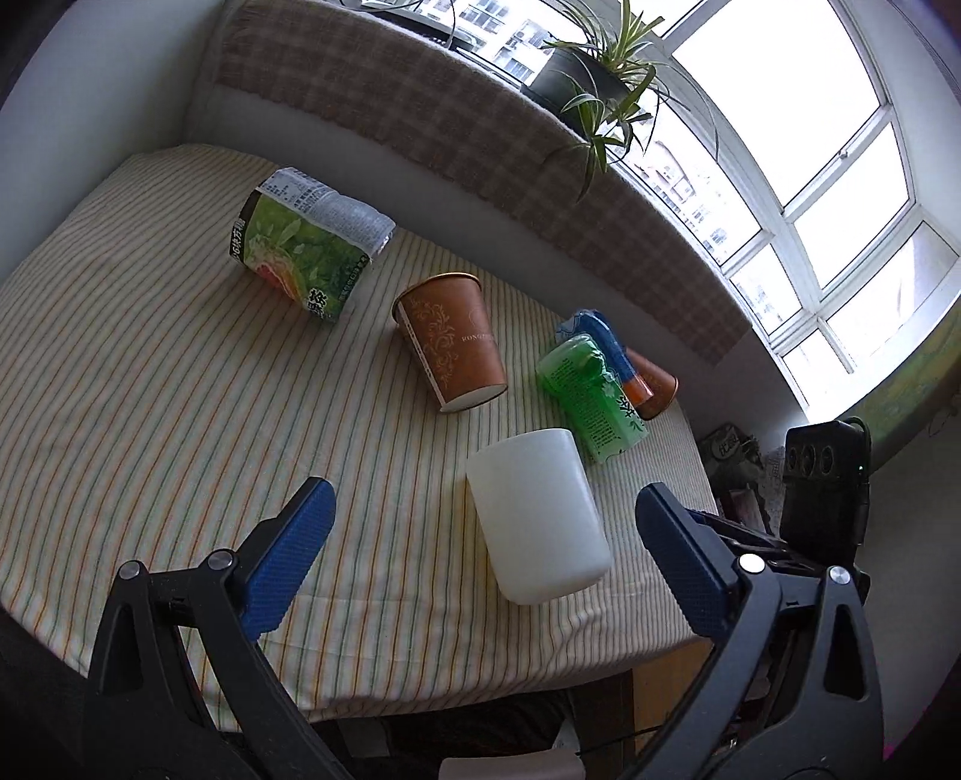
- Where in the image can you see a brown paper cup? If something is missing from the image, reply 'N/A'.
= x=451, y=342
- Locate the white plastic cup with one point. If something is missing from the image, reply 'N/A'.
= x=538, y=513
